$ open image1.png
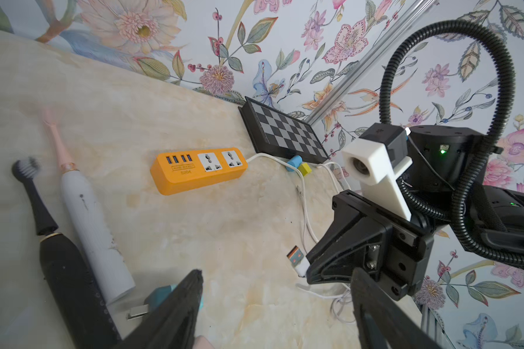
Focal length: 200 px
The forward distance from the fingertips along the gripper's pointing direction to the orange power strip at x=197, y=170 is 205 millimeters.
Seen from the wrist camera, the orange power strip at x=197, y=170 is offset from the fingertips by 122 millimeters left.
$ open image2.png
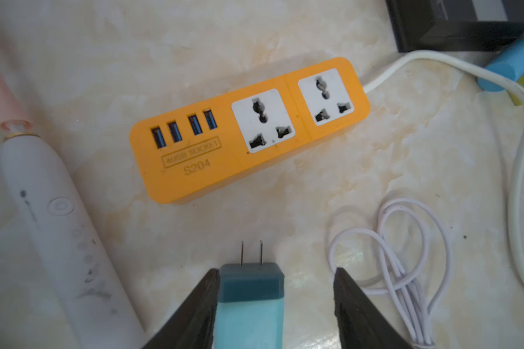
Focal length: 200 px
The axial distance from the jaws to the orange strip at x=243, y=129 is 57 millimeters.
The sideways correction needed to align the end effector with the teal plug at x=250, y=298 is 16 millimeters left.
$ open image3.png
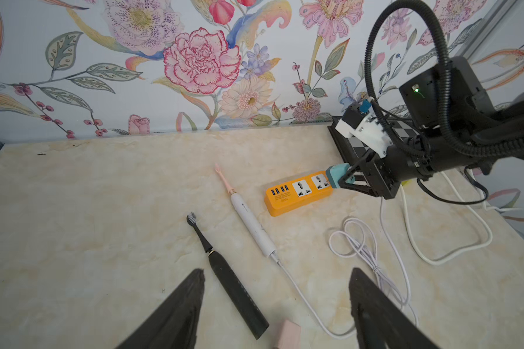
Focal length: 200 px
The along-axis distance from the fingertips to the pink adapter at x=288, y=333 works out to 80 millimeters.
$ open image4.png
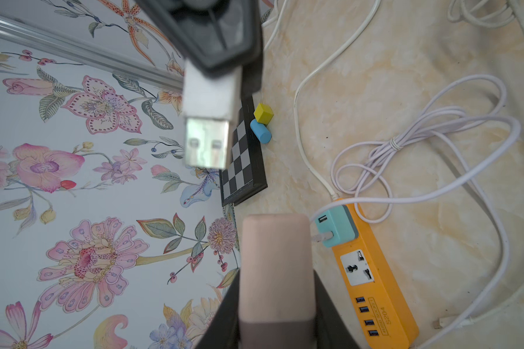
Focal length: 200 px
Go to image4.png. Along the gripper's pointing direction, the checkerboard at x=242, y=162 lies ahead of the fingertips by 357 millimeters.
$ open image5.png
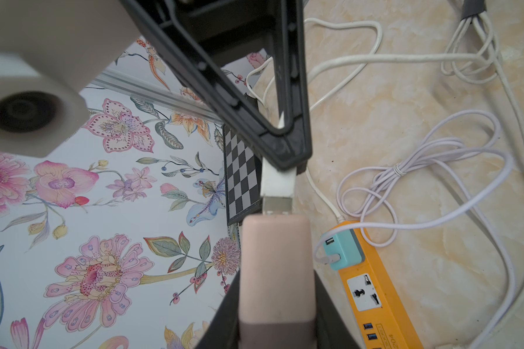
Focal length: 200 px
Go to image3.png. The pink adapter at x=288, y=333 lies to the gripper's right.
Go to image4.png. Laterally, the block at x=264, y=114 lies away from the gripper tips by 30 millimeters left.
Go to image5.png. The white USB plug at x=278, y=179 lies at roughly 73 millimeters from the camera.
